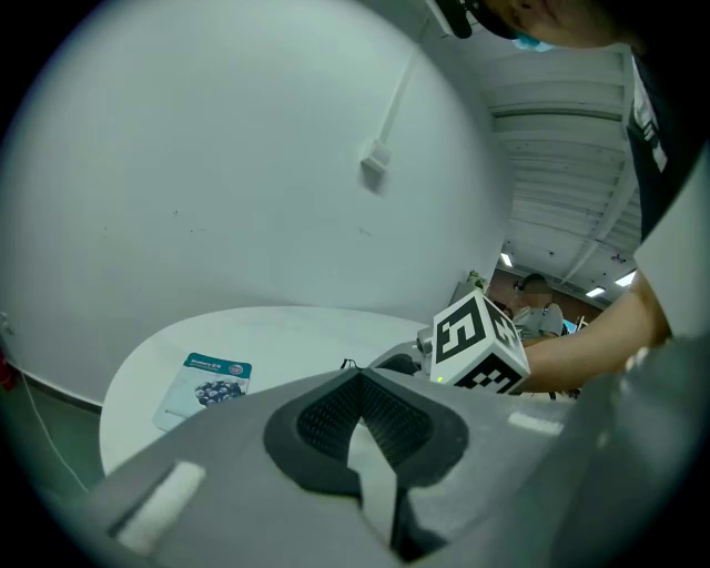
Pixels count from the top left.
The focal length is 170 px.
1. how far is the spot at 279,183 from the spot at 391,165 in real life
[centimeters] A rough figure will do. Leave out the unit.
41
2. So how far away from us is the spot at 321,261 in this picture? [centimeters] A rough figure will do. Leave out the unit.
54
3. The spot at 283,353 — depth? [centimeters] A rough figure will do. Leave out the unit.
32
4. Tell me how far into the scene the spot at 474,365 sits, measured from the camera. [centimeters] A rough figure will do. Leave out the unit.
9
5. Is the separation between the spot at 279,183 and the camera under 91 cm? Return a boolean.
True
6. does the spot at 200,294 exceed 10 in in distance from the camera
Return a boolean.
True
